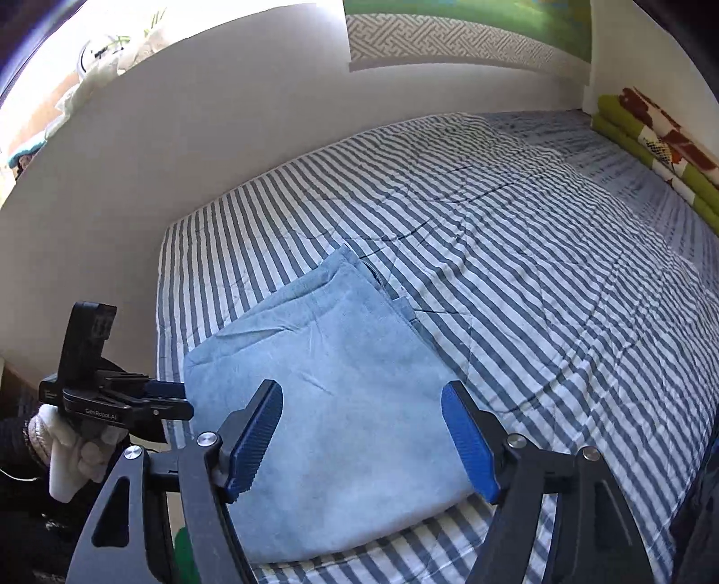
Give the depth of the spot at 543,462 relative to the camera. In cm, please. A rough figure will do. 6 cm
Give the depth of the spot at 544,261 relative to the camera. In cm, please. A rough figure will do. 32 cm
Give the depth of the spot at 439,475 relative to the camera. In cm, please. A rough figure will do. 18 cm
Give the depth of the spot at 437,501 relative to the camera. In cm, please. A rough figure will do. 17 cm
Give the depth of the spot at 483,184 relative to the camera. In cm, please. A rough figure will do. 43 cm
Give the depth of the spot at 552,318 relative to the camera. In cm, please. A rough figure will do. 26 cm
What's the camera's distance to the spot at 336,386 (cm)? A rough figure will do. 25 cm
Distance from the spot at 543,462 to the spot at 552,318 (cm)? A rough figure will do. 27 cm
